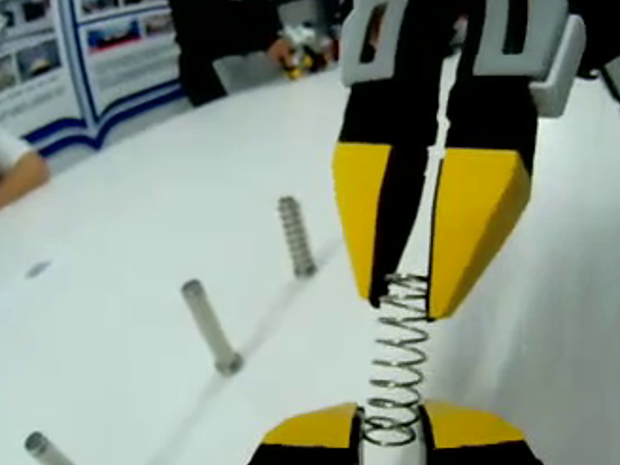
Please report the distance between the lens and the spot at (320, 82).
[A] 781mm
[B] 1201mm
[B] 1201mm
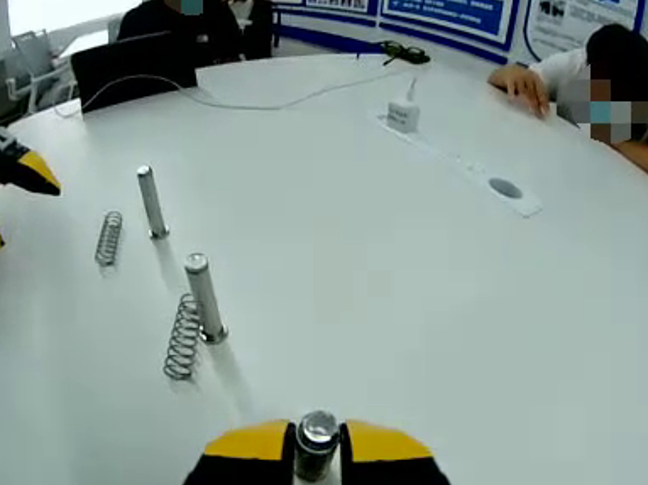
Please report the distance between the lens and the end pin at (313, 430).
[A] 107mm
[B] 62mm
[A] 107mm
